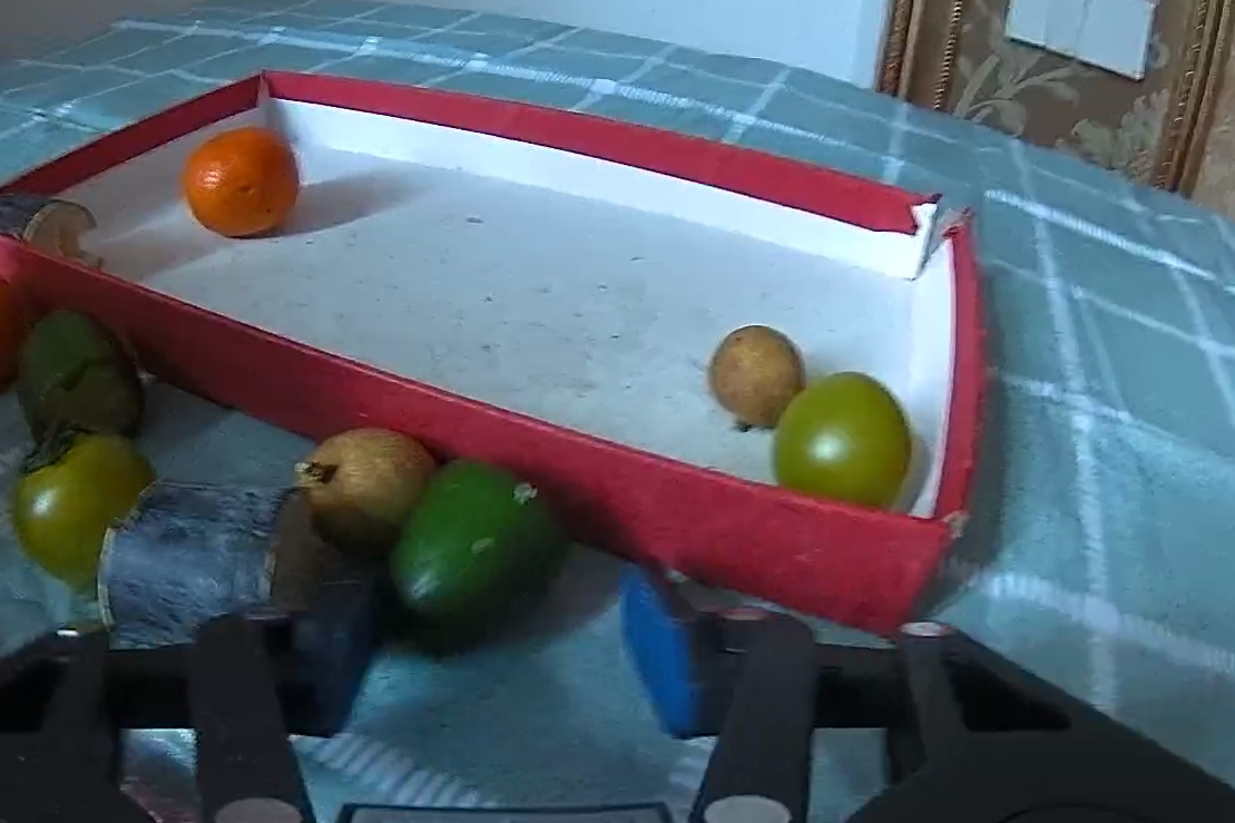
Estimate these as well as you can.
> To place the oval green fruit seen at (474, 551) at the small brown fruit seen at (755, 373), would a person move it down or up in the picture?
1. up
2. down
1. up
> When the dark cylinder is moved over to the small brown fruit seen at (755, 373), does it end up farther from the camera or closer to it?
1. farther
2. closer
1. farther
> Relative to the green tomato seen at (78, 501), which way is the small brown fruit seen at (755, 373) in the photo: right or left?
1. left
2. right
2. right
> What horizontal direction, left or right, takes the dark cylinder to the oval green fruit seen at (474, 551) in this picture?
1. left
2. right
2. right
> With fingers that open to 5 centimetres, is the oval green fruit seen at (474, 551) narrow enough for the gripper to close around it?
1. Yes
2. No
1. Yes
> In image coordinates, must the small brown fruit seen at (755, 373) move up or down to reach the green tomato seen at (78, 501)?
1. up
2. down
2. down
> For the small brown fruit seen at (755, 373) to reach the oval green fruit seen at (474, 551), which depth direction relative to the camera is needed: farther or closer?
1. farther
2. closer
2. closer
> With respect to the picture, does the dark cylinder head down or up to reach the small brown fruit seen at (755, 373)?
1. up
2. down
1. up
